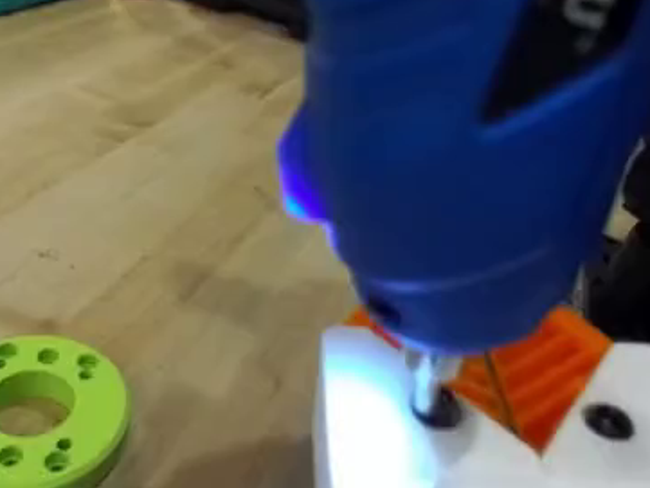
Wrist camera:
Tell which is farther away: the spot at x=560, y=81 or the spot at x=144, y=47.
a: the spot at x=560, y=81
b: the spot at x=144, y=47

b

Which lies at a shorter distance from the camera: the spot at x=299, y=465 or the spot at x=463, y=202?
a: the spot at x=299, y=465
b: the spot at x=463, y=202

b

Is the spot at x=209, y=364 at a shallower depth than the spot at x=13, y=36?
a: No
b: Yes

b

